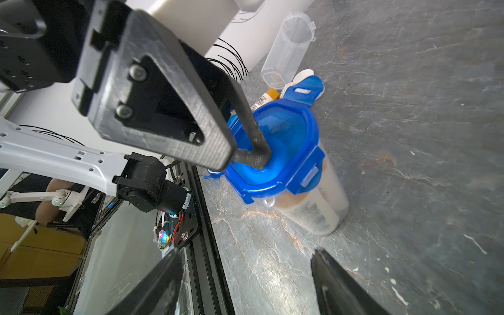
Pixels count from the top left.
> When you look at this picture and think about how far things are from the camera, which would you say is nearer, the blue lid at 286,119 or the container at 294,36?
That would be the blue lid.
> Can I get the width of the container at 294,36? (Unit: centimetres)
Maybe 7.6 centimetres.
> What is the distance between the container at 294,36 and the blue lid at 286,119, measured point to point? (Unit: centimetres)
Just about 36.7 centimetres.
